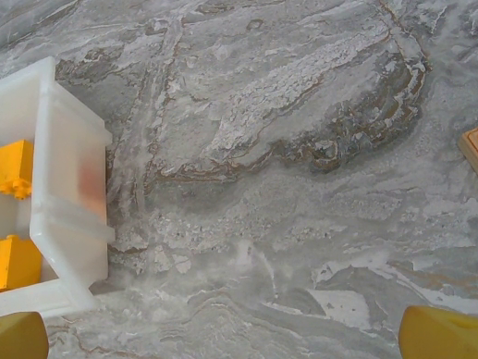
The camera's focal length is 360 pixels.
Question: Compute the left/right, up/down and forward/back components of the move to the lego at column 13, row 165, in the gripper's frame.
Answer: 17.8 centimetres to the left / 4.0 centimetres down / 22.1 centimetres forward

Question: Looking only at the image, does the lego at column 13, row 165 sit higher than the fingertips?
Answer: yes

